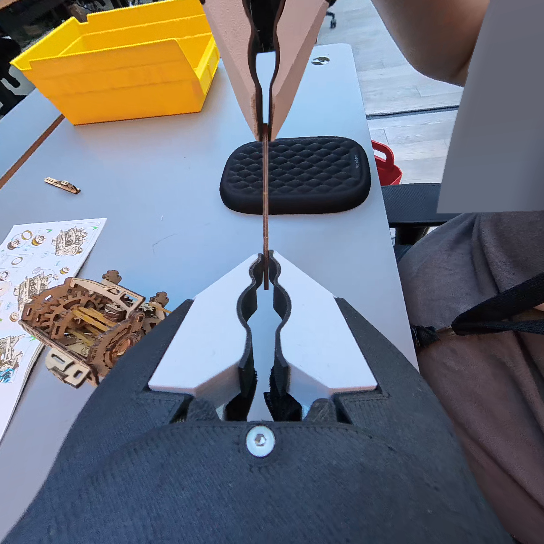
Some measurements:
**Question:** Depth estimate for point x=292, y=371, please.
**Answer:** 6.9 cm

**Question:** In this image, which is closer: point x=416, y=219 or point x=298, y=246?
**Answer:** Point x=298, y=246

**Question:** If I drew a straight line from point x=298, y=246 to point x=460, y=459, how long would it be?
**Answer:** 21.9 cm

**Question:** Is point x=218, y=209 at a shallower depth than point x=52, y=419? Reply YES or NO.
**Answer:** NO

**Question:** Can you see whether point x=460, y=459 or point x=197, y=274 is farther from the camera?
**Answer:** Point x=197, y=274

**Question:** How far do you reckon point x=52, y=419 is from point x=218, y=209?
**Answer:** 25.8 cm

